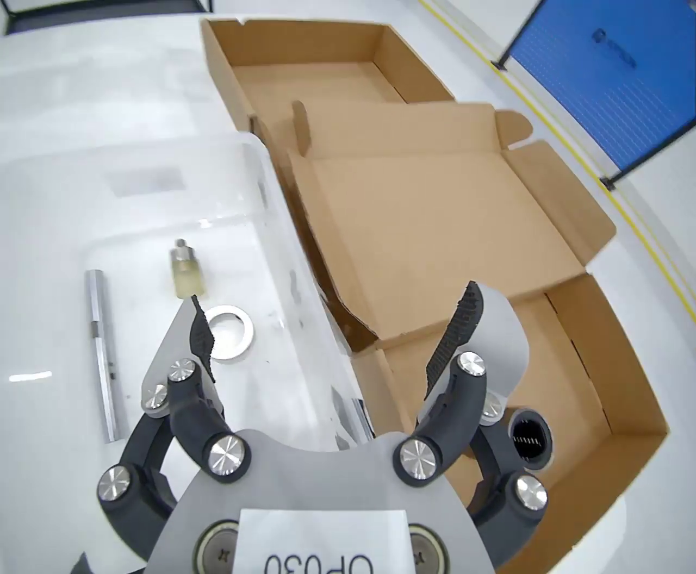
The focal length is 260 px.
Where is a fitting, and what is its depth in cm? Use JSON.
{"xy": [186, 272], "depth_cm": 24.9}
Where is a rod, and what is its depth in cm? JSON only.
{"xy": [100, 353], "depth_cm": 22.0}
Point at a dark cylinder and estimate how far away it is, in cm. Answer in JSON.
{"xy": [530, 438], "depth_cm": 21.7}
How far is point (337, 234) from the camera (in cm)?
25.3
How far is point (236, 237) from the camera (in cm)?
28.6
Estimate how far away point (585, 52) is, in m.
1.789
